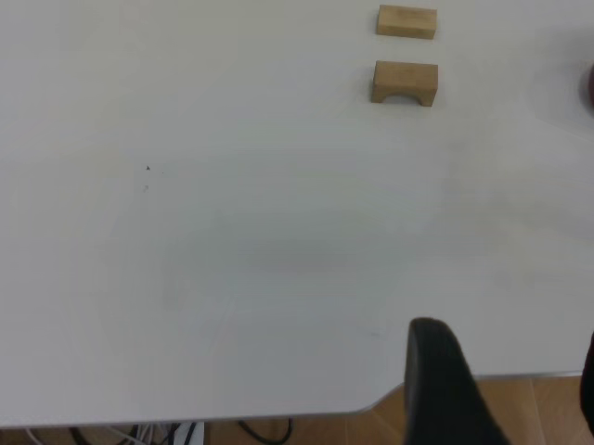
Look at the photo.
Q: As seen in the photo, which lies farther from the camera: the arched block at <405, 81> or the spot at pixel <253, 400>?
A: The arched block at <405, 81>
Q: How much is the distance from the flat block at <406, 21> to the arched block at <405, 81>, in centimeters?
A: 9.5cm
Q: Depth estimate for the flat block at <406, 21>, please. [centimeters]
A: 61.0cm
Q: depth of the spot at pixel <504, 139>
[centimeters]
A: 56.4cm
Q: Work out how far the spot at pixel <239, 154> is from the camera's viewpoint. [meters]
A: 0.564m
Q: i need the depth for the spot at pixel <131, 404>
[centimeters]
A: 46.5cm
